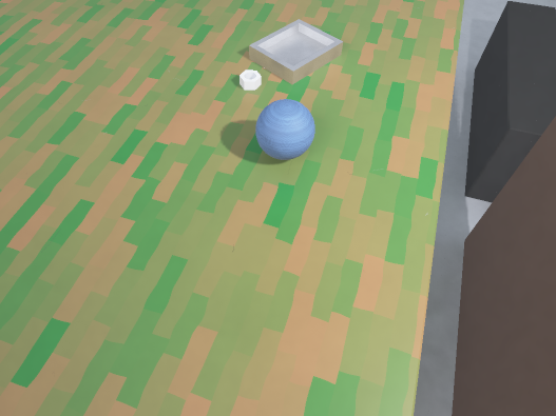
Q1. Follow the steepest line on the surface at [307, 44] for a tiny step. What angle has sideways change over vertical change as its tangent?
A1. 90 degrees.

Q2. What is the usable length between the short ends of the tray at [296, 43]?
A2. 8.7 cm.

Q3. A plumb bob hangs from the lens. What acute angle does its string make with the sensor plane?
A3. 51 degrees.

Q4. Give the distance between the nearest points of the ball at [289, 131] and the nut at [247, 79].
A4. 9.2 cm.

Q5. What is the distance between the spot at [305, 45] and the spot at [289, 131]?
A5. 24.6 cm.

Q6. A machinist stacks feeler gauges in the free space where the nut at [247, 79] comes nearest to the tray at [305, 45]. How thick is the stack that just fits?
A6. 2.7 cm.

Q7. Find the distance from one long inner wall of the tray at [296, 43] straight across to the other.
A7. 7.0 cm.

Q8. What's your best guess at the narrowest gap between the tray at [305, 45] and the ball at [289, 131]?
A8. 9.9 cm.

